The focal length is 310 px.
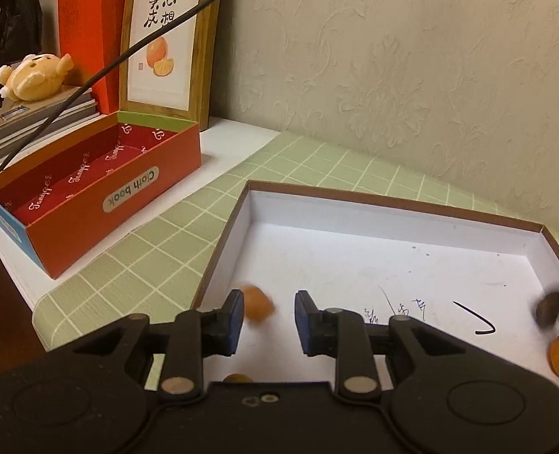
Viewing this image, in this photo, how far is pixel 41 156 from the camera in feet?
0.98

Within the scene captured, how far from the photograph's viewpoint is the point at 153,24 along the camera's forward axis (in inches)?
16.96

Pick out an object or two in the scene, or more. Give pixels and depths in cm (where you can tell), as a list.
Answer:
- plush toy (35,77): 42.6 cm
- red bag (91,25): 44.4 cm
- black cable (120,58)
- small orange-brown fruit (258,303): 21.2 cm

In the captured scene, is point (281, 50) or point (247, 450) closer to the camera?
point (247, 450)

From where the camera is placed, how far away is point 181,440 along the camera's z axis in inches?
1.75

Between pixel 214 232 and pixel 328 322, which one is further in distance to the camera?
pixel 214 232

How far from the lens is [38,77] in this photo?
1.427ft

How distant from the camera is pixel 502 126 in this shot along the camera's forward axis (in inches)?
12.44

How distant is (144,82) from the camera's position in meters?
0.49

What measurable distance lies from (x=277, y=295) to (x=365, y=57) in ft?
1.10

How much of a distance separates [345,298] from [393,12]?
0.36 metres

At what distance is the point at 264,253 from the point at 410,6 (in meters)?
0.36

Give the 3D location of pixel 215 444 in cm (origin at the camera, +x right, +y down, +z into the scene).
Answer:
(-1.1, 3.9, 4.5)

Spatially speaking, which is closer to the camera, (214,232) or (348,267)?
(348,267)

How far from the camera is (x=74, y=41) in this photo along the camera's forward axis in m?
0.49

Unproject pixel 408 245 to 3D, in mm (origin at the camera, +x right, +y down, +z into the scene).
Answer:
(121, 18, 272)

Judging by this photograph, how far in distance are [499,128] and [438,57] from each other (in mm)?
124

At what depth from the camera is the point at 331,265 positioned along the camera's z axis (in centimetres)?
25.0
